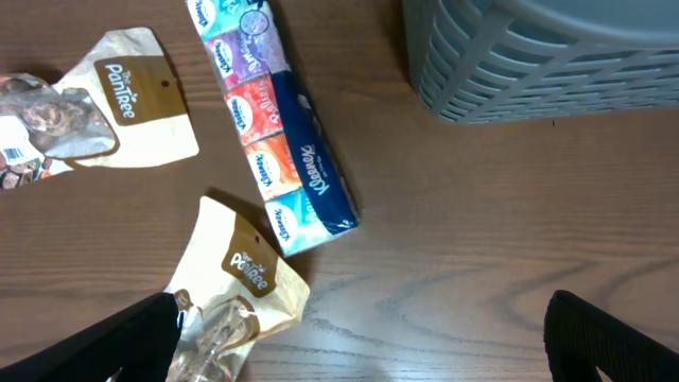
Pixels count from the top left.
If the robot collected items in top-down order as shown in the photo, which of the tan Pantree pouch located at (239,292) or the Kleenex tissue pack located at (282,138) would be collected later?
the tan Pantree pouch

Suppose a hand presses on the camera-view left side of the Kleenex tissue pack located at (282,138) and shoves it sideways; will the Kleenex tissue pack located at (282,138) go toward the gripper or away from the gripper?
toward the gripper

